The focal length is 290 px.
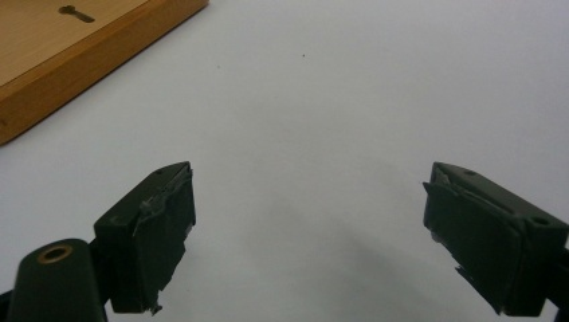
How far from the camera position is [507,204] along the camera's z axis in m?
0.065

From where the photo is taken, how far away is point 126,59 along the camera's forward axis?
0.184m

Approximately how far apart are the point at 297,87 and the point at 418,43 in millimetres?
100

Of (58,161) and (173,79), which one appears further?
(173,79)

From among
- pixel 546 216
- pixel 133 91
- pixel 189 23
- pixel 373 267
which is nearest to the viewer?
pixel 546 216

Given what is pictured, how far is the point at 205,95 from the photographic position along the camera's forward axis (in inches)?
6.76

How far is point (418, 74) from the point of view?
0.614ft

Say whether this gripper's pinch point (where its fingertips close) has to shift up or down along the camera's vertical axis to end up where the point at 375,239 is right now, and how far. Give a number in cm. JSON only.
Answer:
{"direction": "down", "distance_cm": 2.8}

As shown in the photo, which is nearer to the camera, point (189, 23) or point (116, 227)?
point (116, 227)

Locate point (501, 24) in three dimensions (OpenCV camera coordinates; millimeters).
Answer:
(168, -105, 223)

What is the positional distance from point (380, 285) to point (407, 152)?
70mm

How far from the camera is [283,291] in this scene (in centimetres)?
11.4

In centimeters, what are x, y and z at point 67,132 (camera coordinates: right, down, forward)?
(-11.6, -1.5, 15.5)

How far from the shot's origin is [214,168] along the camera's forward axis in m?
0.144

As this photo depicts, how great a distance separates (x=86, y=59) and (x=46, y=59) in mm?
18

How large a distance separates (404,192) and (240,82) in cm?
11.2

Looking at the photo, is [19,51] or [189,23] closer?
[19,51]

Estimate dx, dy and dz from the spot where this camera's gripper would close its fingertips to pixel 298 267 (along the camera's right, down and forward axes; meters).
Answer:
(-0.003, 0.037, 0.006)

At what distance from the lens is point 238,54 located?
7.63 inches

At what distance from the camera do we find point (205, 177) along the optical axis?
141mm

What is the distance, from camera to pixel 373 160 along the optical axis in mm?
149

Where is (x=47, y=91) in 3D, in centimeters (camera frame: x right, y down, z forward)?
(-12.5, -3.6, 15.3)

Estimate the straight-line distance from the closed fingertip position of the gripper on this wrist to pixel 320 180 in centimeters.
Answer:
3.1

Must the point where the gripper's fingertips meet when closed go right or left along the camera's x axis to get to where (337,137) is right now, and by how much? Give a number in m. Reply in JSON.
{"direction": "right", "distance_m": 0.020}

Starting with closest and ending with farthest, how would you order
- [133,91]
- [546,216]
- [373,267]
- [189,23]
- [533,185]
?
1. [546,216]
2. [373,267]
3. [533,185]
4. [133,91]
5. [189,23]

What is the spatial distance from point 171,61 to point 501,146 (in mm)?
201
